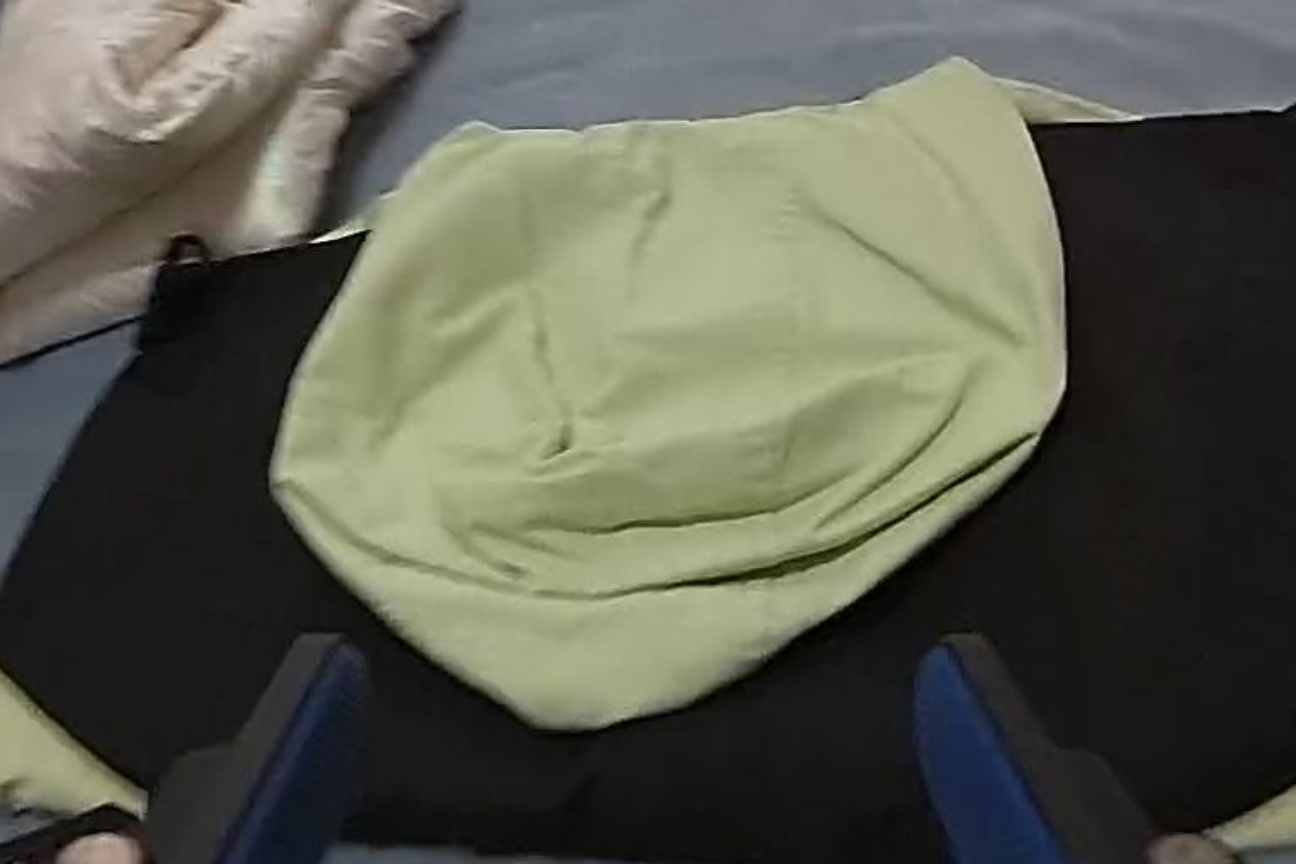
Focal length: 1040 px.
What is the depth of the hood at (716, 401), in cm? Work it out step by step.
Physical size: about 25.5 cm
Edge pixels: (270, 463), (1066, 353)
Apparent size = sqrt((1066 - 270)^2 + (463 - 353)^2) = 804 px
Depth = focal length * physical size / apparent size = 1040 * 25.5 / 804 = 33.0 cm
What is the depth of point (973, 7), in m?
0.495
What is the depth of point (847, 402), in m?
0.297
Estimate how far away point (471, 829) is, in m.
0.252
